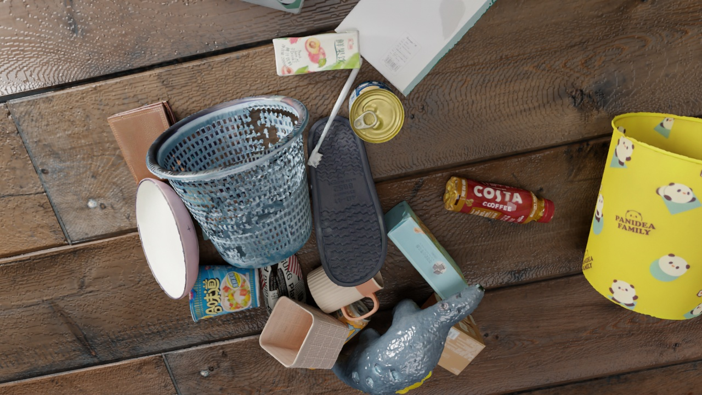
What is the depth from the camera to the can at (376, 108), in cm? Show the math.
Opposite edges: (375, 81), (375, 143)
Physical size across the view: about 9.1 cm
Apparent size = 143 - 81 = 62 px
Focal length: about 500 px
Depth = focal length * physical size / apparent size = 500 * 9.1 / 62 = 73.4 cm
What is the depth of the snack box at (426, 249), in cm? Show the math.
Opposite edges: (390, 210), (456, 293)
Physical size across the view: about 17.9 cm
Apparent size = sqrt((456 - 390)^2 + (293 - 210)^2) = 106 px
Depth = focal length * physical size / apparent size = 500 * 17.9 / 106 = 84.4 cm
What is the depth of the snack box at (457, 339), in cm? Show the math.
Opposite edges: (434, 293), (458, 375)
Physical size across the view: about 15.1 cm
Apparent size = sqrt((458 - 434)^2 + (375 - 293)^2) = 85 px
Depth = focal length * physical size / apparent size = 500 * 15.1 / 85 = 88.8 cm
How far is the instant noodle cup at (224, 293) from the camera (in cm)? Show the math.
Opposite edges: (188, 294), (259, 294)
Physical size across the view: about 12.0 cm
Apparent size = 259 - 188 = 71 px
Depth = focal length * physical size / apparent size = 500 * 12.0 / 71 = 84.5 cm
